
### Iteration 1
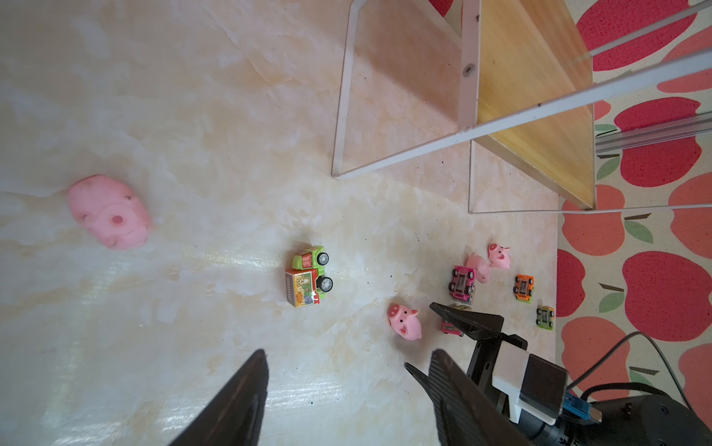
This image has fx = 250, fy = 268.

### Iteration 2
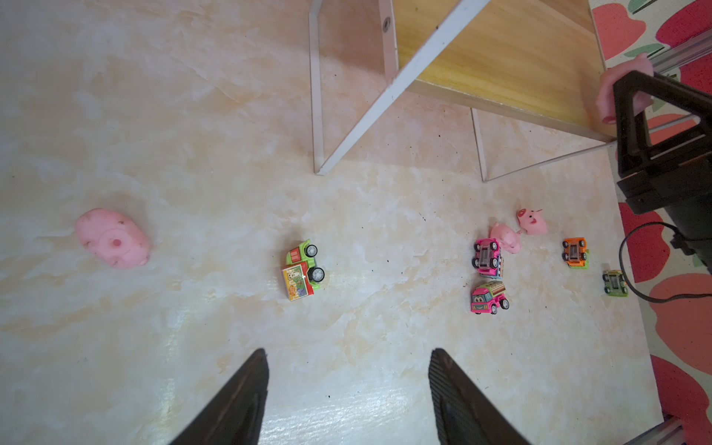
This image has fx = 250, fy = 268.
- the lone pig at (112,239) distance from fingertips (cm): 20.2
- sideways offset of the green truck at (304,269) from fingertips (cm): left by 4.4

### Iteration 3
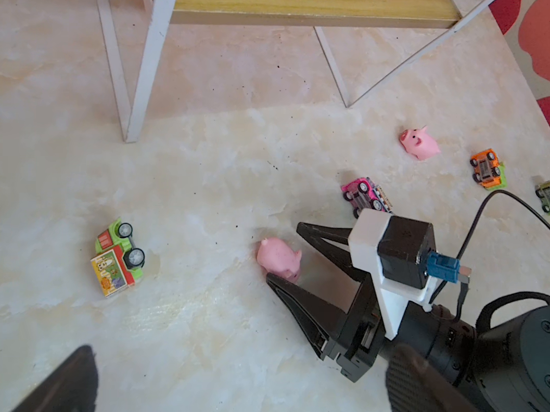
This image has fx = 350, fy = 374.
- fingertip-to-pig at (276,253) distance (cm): 23.9
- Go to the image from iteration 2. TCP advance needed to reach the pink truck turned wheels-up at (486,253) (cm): 23.2
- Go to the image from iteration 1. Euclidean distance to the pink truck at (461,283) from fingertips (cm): 34.2
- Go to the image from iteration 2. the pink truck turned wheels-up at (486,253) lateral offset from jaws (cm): right by 19.3
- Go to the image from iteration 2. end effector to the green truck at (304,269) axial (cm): 12.9
